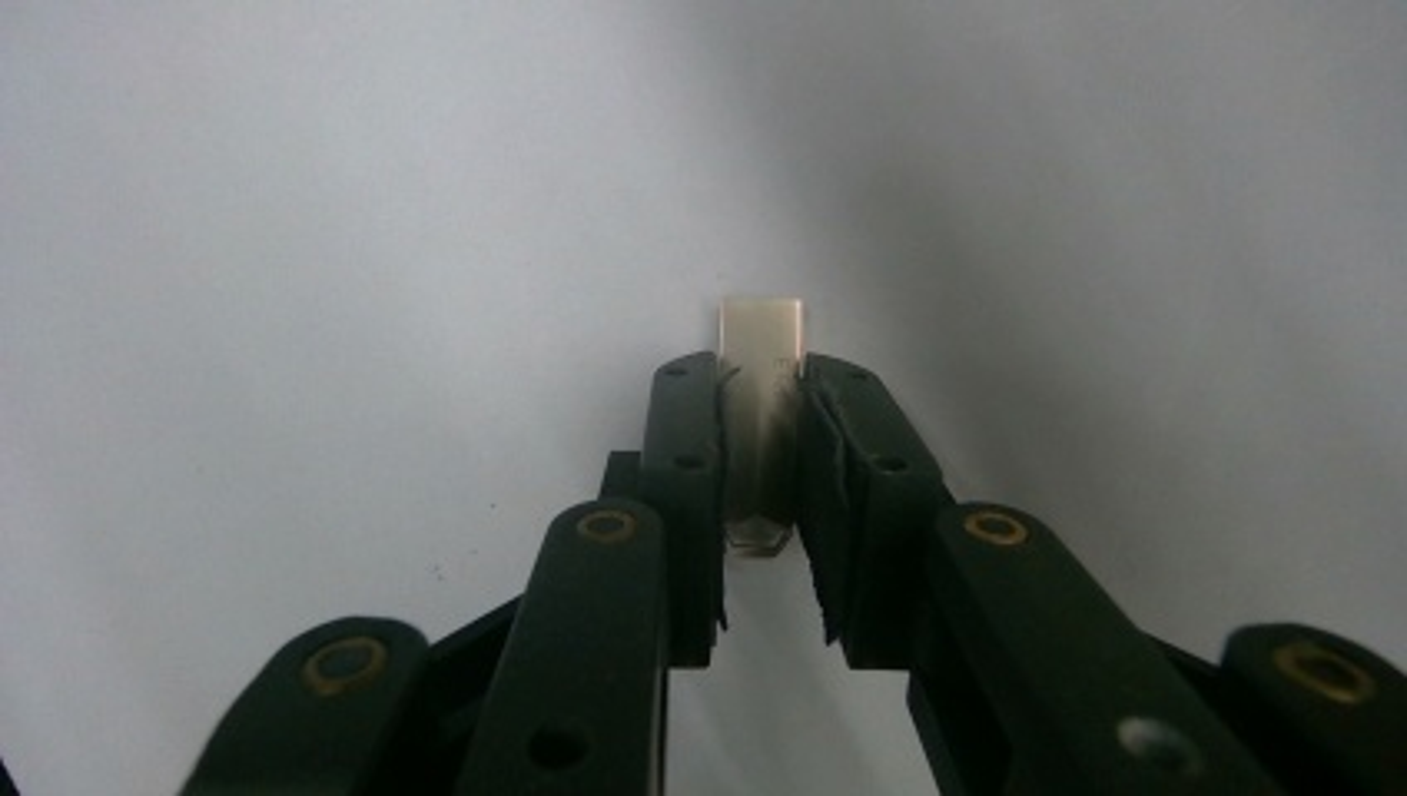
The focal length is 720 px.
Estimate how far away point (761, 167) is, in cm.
11.4
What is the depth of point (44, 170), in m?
0.11
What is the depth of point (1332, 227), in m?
0.11
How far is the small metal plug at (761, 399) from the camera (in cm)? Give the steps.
Real size ≈ 3.6 cm
Edge pixels: (761, 300), (761, 555)
Size in the image = 555 - 300 = 255 px
Distance from the camera = focal length · real size / size in the image = 720 · 3.6 / 255 = 10.2 cm
